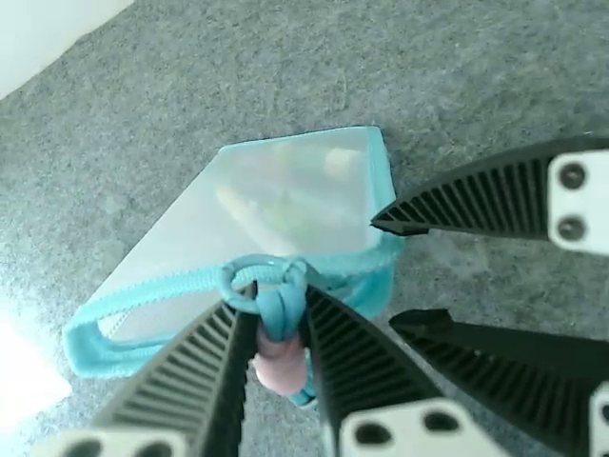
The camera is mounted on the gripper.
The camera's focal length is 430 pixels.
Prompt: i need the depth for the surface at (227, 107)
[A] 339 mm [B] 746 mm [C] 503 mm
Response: [A]

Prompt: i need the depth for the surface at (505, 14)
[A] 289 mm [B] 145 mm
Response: [A]

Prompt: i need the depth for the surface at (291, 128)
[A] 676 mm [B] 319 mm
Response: [B]

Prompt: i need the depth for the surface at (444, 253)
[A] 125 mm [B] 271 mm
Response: [B]

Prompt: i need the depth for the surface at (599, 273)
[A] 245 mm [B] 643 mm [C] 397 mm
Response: [A]

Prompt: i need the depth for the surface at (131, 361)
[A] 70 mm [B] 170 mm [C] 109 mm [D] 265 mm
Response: [B]

